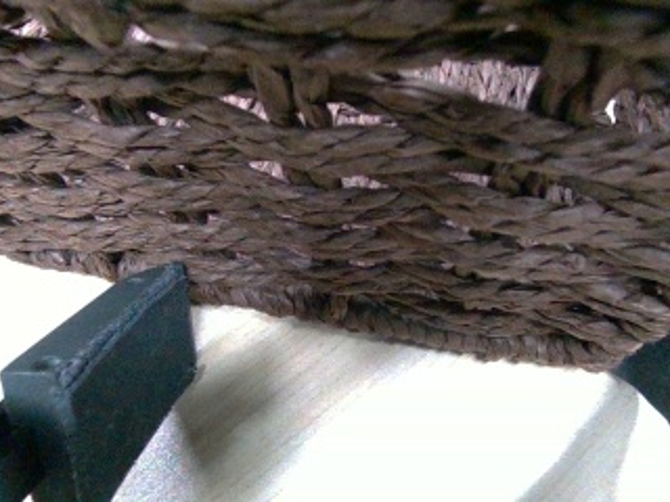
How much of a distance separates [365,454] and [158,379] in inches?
1.69

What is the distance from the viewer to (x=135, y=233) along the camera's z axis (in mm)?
79

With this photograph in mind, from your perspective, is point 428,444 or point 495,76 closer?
point 428,444

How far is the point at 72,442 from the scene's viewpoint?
2.23 inches

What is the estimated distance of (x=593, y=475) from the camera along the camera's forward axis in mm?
86

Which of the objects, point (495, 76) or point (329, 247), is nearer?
point (329, 247)

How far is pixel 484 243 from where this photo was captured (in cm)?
5.9

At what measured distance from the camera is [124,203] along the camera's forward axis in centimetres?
7.3

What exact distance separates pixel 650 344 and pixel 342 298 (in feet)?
0.18

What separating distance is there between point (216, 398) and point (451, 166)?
0.241 ft

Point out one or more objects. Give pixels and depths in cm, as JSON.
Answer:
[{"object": "basket wall", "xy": [361, 210], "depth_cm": 5.9}]

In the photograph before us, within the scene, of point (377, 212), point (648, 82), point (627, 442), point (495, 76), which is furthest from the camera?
point (495, 76)

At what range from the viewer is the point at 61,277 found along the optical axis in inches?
4.34

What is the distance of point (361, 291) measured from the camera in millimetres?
79

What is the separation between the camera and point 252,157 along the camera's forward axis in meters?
0.06

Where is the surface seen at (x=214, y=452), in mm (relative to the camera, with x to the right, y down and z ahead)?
(-24, 40, 92)

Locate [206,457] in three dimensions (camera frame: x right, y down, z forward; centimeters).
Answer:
(-2.6, 4.1, 9.2)

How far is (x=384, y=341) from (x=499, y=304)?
0.115 feet
